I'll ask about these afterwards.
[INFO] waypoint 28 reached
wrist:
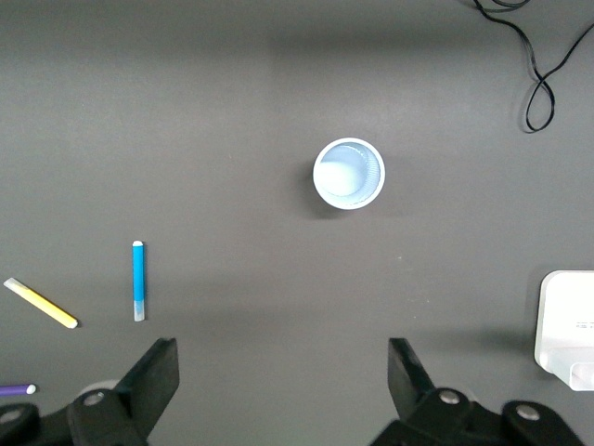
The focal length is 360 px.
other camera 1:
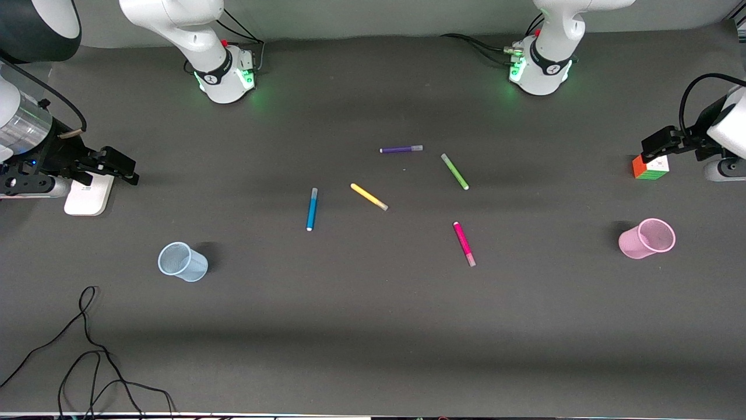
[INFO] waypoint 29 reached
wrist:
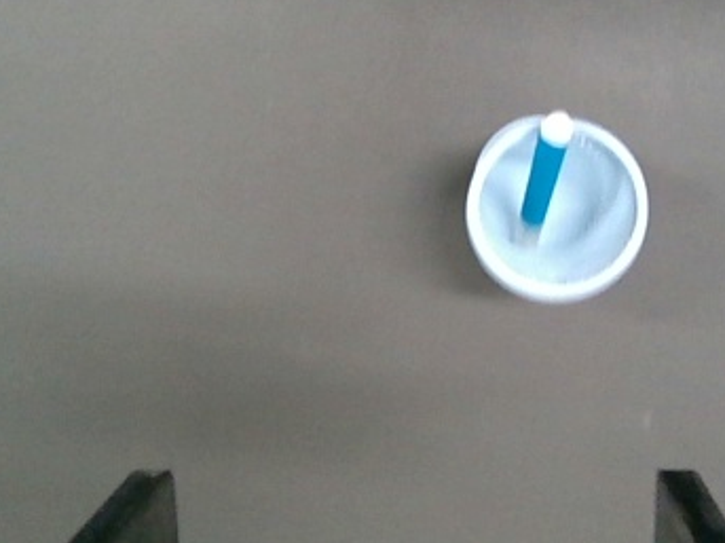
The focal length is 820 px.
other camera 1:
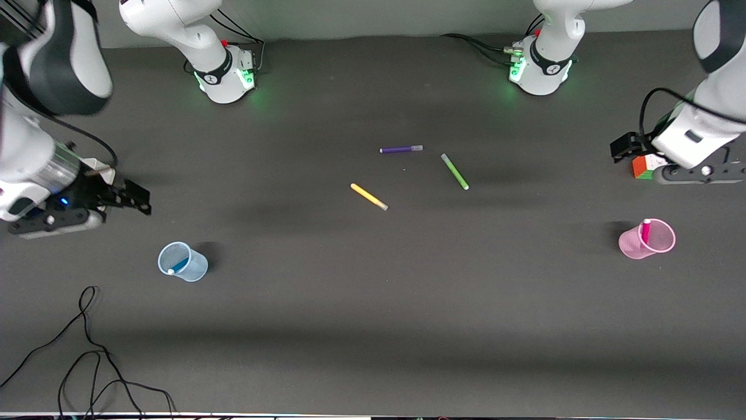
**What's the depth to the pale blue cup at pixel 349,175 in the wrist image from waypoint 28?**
about 530 millimeters

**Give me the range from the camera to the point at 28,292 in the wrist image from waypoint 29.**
about 548 millimeters

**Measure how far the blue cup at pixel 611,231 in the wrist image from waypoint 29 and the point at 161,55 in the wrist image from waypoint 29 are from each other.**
about 291 millimeters

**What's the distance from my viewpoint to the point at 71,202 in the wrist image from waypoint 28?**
about 573 millimeters

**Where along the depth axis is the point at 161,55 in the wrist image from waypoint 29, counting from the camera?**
about 510 millimeters

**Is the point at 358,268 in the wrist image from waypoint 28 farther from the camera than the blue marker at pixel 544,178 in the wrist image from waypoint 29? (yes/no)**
yes

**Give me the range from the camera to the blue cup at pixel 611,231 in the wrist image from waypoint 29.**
about 436 millimeters

